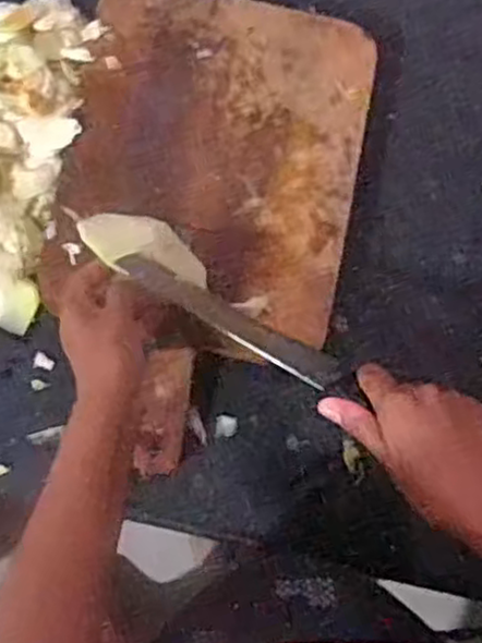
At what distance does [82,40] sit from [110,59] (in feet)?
0.10

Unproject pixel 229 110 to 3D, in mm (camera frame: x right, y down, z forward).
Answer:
(-11, -176, 636)

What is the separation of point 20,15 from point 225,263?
27.9 cm

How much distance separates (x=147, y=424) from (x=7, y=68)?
0.31m

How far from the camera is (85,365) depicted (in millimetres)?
494

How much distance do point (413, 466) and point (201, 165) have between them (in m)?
0.29

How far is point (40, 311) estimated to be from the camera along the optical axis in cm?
62.5

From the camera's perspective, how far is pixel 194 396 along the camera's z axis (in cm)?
62.8

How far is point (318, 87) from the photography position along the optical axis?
0.65 m

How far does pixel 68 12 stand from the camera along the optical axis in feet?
2.11

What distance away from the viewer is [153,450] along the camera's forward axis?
2.013 feet

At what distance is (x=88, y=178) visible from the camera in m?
0.62

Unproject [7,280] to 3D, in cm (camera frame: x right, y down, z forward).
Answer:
(-19.2, -3.4, 61.3)

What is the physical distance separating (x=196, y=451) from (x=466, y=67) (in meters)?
0.42

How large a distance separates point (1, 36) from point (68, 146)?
0.382ft

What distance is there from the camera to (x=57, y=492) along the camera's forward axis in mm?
436

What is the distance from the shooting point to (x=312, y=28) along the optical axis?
656mm

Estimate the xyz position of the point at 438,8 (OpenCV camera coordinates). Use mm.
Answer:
(176, -285, 712)
